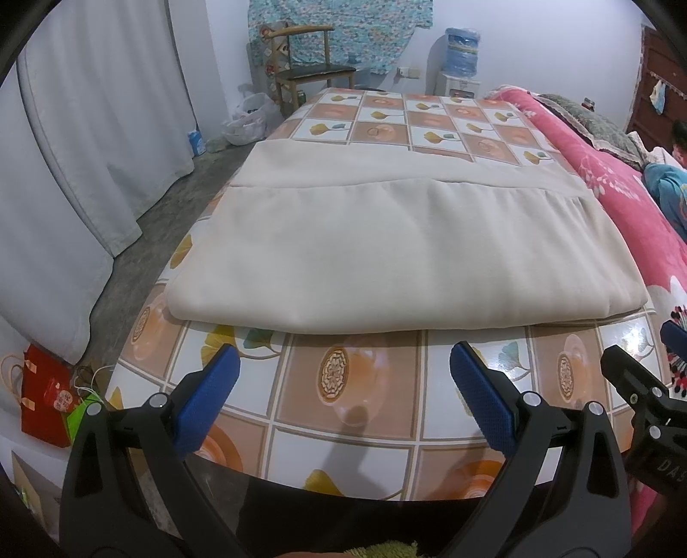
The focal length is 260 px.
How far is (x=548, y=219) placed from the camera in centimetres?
20.5

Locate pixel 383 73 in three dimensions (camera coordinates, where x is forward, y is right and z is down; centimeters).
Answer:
(155.1, 28.3, -150.1)

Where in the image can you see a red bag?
[45,399]

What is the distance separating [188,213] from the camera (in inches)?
42.42

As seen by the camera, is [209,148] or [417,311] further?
[209,148]

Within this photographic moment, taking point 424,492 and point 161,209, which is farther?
point 161,209

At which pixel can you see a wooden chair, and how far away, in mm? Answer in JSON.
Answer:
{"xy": [313, 71], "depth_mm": 1196}

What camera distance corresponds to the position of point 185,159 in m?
1.268

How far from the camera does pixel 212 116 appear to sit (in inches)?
55.16

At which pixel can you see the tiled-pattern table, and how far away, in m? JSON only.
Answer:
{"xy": [369, 386], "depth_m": 0.172}

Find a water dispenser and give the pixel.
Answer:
(462, 56)

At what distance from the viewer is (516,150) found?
0.390m

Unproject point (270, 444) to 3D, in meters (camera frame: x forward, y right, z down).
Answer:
(0.150, -0.052, 0.119)

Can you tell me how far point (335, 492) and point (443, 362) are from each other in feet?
0.402

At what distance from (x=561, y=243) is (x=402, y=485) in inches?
9.69

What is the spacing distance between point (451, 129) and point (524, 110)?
14.13 inches

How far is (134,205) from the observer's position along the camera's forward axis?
1.022 m

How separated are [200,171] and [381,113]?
1289 millimetres

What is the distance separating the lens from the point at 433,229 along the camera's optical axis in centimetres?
19.8

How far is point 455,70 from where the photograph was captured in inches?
53.01

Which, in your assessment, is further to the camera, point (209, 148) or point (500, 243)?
point (209, 148)

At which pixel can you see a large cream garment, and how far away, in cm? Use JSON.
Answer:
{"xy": [387, 245], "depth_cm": 19.8}
